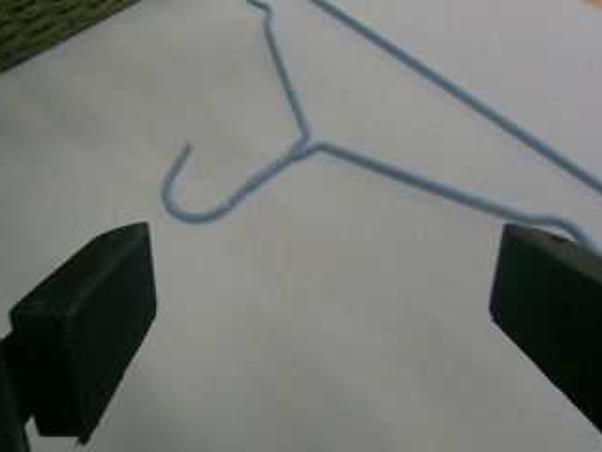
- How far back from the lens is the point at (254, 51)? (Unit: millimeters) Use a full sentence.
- The camera is separated from the point at (254, 51) by 313 mm.
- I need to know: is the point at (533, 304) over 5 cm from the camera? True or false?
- True.
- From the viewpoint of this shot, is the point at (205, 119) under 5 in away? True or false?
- False.
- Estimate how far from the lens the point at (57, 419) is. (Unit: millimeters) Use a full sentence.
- The distance from the camera to the point at (57, 419) is 64 mm.
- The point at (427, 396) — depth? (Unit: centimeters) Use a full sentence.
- From where the picture was taken, the point at (427, 396) is about 19.1 cm away.
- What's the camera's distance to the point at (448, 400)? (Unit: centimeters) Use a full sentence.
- The depth of the point at (448, 400) is 19.0 cm.
